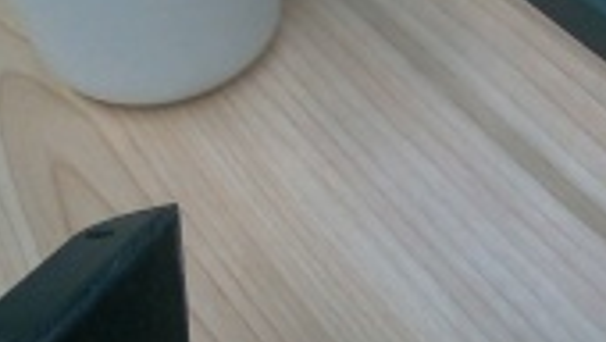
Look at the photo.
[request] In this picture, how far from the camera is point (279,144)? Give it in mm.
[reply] ~193 mm
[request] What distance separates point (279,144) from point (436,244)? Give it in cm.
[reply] ~4.8 cm
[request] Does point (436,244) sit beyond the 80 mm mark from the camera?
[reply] Yes
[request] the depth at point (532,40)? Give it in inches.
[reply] ~8.1 in
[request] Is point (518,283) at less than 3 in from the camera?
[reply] No
